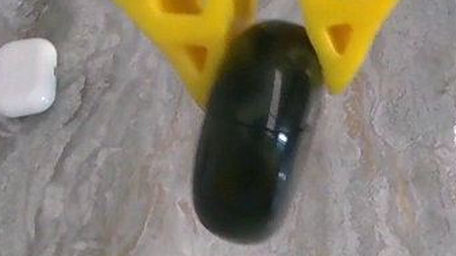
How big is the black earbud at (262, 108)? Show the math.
True size ~ 4.5 cm
Opposite edges: (227, 239), (286, 22)
Apparent size = sqrt((286 - 227)**2 + (239 - 22)**2) = 225 px
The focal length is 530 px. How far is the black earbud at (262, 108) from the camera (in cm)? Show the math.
Distance from the camera = focal length * true size / apparent size = 530 * 4.5 / 225 = 10.6 cm
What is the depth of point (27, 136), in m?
0.37
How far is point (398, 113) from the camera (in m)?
0.34
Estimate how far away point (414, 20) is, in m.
0.37
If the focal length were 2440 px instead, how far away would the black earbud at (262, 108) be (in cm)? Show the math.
Distance from the camera = focal length * true size / apparent size = 2440 * 4.5 / 225 = 48.8 cm
